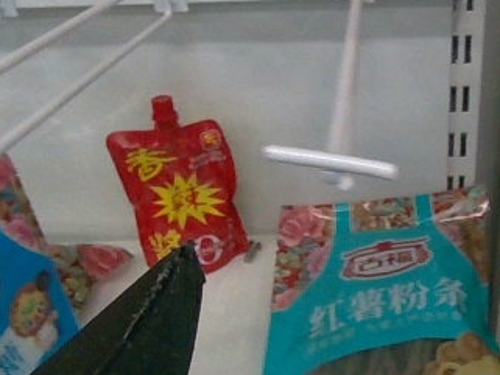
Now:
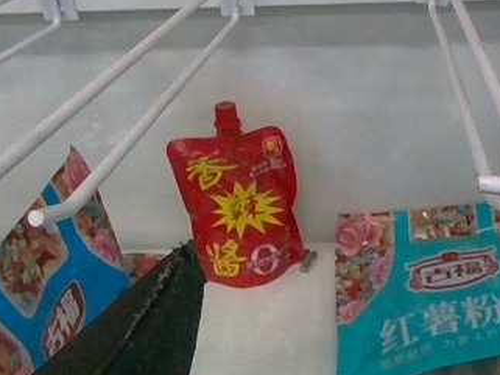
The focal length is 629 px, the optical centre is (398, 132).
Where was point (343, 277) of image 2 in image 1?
[282, 267]
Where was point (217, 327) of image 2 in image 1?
hidden
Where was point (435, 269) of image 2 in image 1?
[368, 258]
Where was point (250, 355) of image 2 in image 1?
hidden
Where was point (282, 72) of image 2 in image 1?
[221, 67]
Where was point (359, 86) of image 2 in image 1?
[296, 80]
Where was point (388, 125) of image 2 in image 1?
[327, 118]
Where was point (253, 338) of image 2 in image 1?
hidden
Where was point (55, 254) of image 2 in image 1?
out of view
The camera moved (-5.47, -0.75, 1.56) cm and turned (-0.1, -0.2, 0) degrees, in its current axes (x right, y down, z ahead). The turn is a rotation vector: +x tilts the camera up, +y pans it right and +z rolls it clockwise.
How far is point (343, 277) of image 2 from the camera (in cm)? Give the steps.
Same point in image 1: (282, 267)
Lens distortion: small
Without the rotation = (282, 267) rotated by (0.1, 0.2, 0) degrees = (284, 266)
Shift in x = 284 − 343 = -59 px
Pixels from centre = 284 − 398 = -114 px
Depth = (focal length × move right − pixels from centre × move ahead) / shift = (629 × (-5.47) − (-114) × 1.56) / (-59) = (-3440.63 − (-177.84)) / (-59) = -3262.79 / (-59) = 55.3 cm
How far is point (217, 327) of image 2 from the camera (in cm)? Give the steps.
Same point in image 1: hidden, so can't triangulate
Depth by eye ≈ 52.3 cm
